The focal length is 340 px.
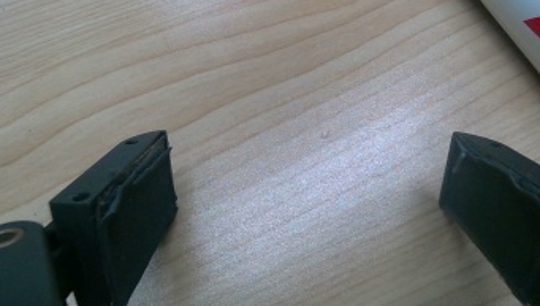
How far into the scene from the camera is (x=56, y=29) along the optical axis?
13.5 cm

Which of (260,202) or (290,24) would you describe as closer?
(260,202)

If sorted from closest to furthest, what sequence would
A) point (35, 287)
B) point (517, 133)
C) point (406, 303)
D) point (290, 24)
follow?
point (35, 287), point (406, 303), point (517, 133), point (290, 24)

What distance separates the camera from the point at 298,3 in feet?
0.457

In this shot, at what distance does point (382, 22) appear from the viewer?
13.5 centimetres

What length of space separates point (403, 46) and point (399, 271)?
0.083m

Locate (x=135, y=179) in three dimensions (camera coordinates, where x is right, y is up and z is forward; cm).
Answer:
(-2.5, -0.5, 6.6)

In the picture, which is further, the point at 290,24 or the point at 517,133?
the point at 290,24

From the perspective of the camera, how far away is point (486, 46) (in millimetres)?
129

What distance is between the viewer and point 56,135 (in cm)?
11.6

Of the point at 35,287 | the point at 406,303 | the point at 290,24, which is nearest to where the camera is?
the point at 35,287

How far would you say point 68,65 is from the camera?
0.128m

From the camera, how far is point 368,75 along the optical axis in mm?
124

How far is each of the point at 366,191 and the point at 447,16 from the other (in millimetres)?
85

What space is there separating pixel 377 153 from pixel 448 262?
0.039 m

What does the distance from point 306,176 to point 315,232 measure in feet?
0.058

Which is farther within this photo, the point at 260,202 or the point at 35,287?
the point at 260,202

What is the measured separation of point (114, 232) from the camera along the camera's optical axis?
2.31 inches

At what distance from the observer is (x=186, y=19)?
0.136 meters

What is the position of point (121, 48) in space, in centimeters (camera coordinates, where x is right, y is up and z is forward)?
(-5.6, 3.9, 13.1)

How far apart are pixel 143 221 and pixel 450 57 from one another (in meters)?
0.121

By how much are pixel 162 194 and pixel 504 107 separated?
0.118 metres

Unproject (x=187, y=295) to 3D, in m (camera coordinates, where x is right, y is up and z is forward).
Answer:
(-0.022, -0.039, 0.094)
